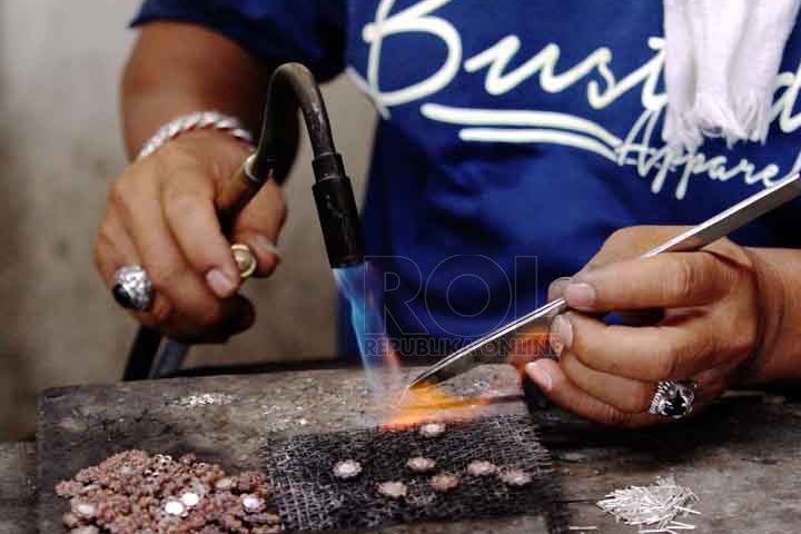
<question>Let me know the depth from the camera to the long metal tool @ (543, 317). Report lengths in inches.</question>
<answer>33.3</answer>
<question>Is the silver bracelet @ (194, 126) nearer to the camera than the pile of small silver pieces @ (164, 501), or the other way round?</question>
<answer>pile of small silver pieces</answer>
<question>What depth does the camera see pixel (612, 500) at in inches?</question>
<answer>32.5</answer>
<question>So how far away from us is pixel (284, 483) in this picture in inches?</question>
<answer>31.8</answer>
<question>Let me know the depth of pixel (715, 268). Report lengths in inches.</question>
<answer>33.0</answer>
